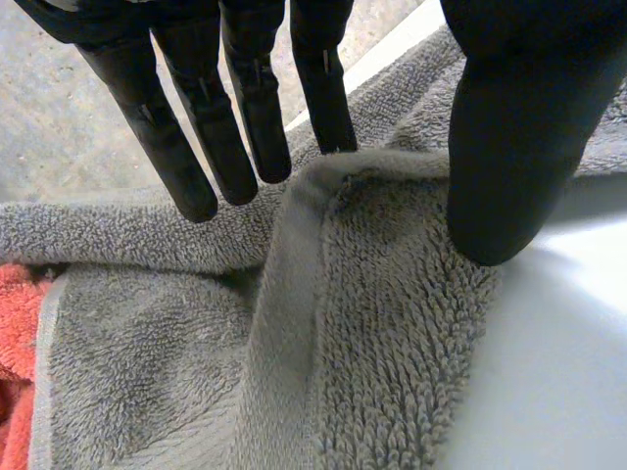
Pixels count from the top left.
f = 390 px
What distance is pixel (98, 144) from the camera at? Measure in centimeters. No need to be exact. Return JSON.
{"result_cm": 45}
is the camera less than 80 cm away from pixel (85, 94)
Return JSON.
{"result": true}
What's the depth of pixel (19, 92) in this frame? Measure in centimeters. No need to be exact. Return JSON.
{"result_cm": 41}
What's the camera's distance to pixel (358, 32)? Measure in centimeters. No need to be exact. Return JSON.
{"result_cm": 50}
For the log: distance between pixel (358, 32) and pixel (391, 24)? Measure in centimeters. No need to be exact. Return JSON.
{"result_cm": 5}
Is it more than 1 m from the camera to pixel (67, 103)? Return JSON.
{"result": false}
